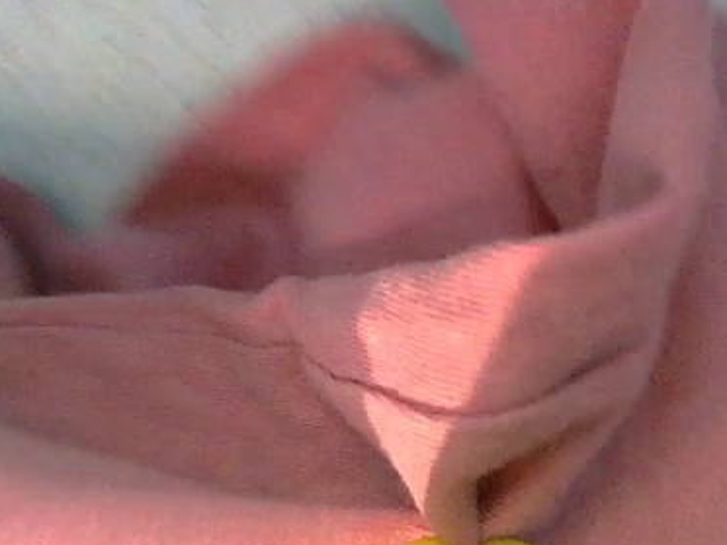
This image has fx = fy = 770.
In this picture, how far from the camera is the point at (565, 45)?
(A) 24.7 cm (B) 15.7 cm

(B)

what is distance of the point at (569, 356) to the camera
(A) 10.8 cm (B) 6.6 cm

(A)

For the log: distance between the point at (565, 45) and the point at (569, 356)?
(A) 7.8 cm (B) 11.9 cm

(A)

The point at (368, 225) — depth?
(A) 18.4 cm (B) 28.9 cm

(A)

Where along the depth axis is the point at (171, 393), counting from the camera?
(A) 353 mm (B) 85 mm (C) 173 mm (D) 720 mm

(C)

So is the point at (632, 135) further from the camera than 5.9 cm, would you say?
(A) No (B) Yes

(B)

